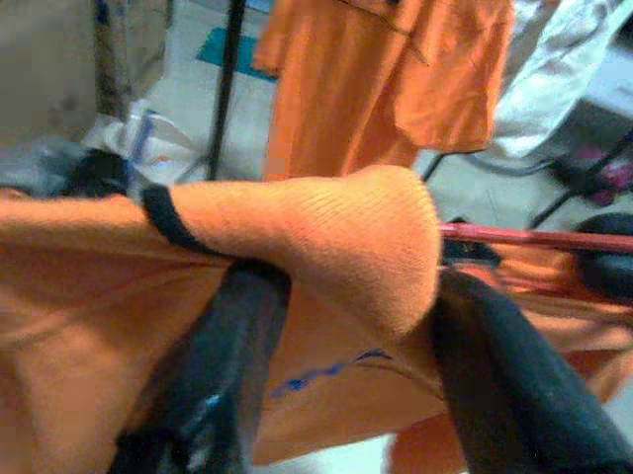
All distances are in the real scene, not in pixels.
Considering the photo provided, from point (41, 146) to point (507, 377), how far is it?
1.091 meters

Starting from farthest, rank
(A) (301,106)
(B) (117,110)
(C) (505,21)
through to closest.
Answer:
1. (B) (117,110)
2. (A) (301,106)
3. (C) (505,21)

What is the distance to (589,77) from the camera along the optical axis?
816 mm

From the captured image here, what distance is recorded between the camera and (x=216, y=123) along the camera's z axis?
681 mm

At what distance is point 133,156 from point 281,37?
1.989ft

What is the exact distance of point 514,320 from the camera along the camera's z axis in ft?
0.229

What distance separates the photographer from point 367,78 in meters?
0.731

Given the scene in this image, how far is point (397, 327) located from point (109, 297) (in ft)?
0.267

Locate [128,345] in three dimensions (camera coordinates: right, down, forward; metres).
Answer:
(-0.060, 0.034, 0.125)

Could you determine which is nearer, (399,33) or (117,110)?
(399,33)

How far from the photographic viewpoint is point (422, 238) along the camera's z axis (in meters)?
0.080

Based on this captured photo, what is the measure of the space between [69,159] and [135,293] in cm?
100.1

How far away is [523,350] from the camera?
6.4 cm

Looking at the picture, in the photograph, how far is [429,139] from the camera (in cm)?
73.7

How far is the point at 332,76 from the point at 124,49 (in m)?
0.623

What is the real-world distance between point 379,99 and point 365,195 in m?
0.724

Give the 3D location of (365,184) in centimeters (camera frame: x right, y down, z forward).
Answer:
(0.9, -1.1, 8.5)

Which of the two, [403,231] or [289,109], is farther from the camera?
[289,109]

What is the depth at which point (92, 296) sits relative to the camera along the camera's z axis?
0.373 ft

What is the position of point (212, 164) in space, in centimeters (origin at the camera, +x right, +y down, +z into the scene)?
(-19.9, -13.1, 73.9)

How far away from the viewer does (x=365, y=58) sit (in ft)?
2.366

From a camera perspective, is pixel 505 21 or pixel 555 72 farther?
pixel 555 72

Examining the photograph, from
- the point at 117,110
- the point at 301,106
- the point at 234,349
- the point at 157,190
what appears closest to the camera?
the point at 234,349
